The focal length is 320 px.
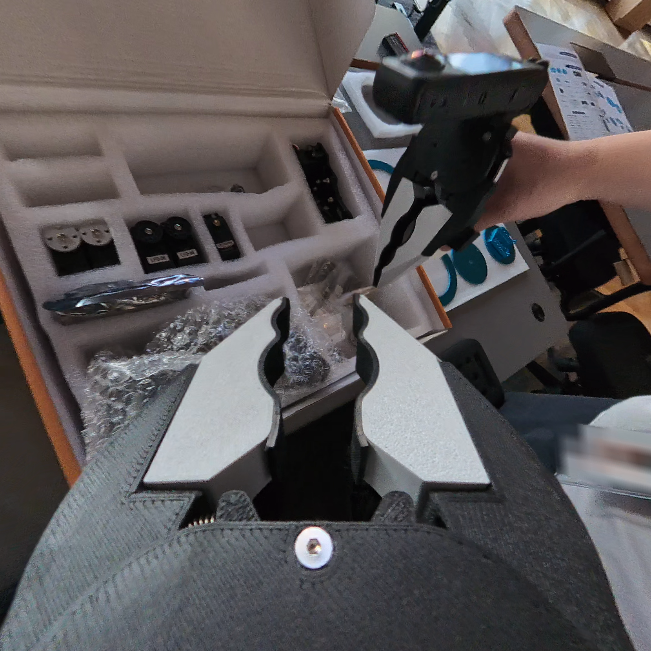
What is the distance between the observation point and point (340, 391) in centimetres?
31.0

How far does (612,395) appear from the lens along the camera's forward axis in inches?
42.70

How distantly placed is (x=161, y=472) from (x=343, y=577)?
0.042 meters

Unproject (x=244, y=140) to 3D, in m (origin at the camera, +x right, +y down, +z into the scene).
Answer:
(-0.082, -0.182, 0.316)

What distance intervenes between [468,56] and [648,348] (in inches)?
64.87

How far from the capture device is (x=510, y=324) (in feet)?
1.727

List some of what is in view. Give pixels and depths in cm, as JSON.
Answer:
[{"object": "white foam insert", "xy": [273, 204], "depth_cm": 30.9}, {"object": "lid", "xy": [130, 13], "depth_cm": 24.9}, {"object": "dark foil bag", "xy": [122, 294], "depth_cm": 21.3}]

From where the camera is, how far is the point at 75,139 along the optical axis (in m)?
0.238

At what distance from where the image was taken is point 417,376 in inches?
3.51

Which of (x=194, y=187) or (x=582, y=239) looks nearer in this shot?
(x=194, y=187)

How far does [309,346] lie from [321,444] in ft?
0.370

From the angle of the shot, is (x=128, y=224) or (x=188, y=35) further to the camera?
(x=188, y=35)

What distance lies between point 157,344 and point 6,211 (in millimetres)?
122

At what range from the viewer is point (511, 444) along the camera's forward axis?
70mm

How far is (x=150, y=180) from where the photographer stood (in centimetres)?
30.7

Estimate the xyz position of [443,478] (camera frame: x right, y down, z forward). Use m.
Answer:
(0.024, 0.031, 0.064)

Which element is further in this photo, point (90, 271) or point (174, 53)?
point (174, 53)

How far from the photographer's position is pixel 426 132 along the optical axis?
25.8cm
